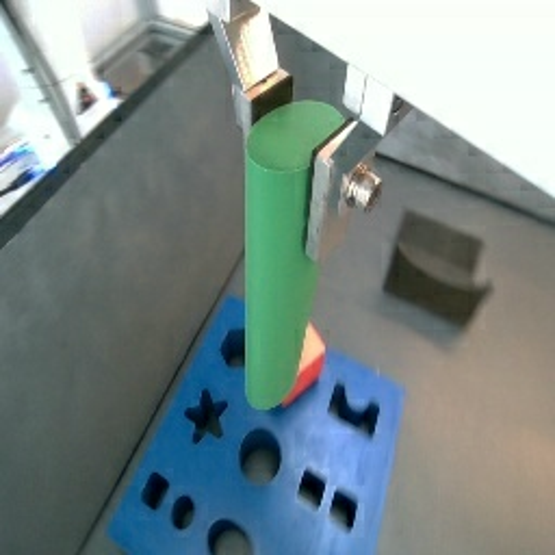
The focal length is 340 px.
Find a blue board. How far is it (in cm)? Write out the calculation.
Pixel: (308, 478)
Edges: (165, 417), (379, 524)
Size in the image = √((379 − 165)² + (524 − 417)²) = 239 px
True size ≈ 22.6 cm
Distance from the camera = focal length × true size / size in the image = 340 × 22.6 / 239 = 32.2 cm
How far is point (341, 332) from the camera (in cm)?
46.6
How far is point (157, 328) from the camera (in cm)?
42.3
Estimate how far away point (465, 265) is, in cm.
50.5
